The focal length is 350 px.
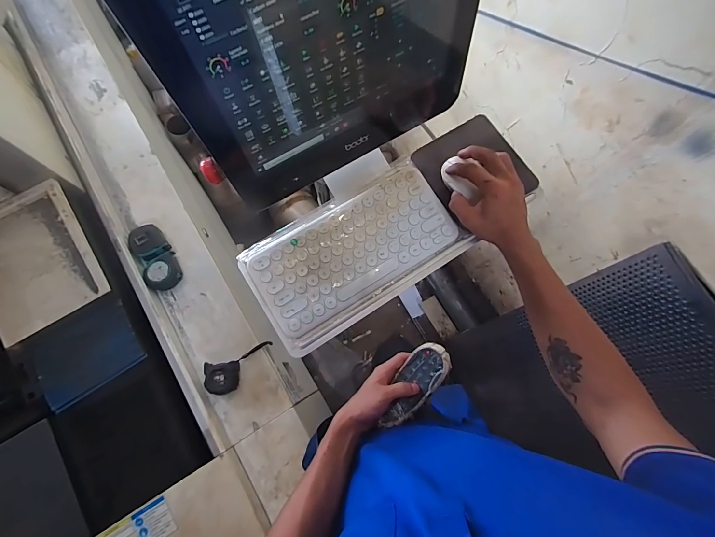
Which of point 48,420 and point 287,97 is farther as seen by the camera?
point 48,420

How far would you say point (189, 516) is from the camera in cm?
67.0

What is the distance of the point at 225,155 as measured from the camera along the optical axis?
1.204 ft

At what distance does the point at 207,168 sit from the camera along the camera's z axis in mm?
390

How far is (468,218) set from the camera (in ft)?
1.610

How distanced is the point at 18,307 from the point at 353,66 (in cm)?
86.8

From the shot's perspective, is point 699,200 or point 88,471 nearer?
point 699,200

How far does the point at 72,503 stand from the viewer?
69.0 centimetres

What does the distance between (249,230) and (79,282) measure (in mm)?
789

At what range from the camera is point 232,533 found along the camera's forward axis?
66.5cm

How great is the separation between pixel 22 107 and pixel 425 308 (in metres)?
1.457

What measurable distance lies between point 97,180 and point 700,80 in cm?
121.6

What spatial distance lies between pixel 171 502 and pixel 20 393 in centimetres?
42.4

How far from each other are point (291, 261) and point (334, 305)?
0.086 metres

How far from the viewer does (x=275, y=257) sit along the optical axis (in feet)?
1.602

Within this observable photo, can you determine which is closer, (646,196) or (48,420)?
(646,196)

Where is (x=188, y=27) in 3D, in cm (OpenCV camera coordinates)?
(-12.4, -17.7, 25.8)

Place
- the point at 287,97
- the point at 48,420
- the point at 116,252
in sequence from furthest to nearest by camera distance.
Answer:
1. the point at 116,252
2. the point at 48,420
3. the point at 287,97

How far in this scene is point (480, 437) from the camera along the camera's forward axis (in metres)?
0.434

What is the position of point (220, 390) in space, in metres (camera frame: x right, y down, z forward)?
(-0.283, 0.253, 0.729)

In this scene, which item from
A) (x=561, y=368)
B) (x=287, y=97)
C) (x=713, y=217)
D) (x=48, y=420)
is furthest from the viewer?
(x=48, y=420)

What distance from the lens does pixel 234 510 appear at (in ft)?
2.211

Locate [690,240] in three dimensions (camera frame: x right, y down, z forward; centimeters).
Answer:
(59.2, -4.9, 62.6)
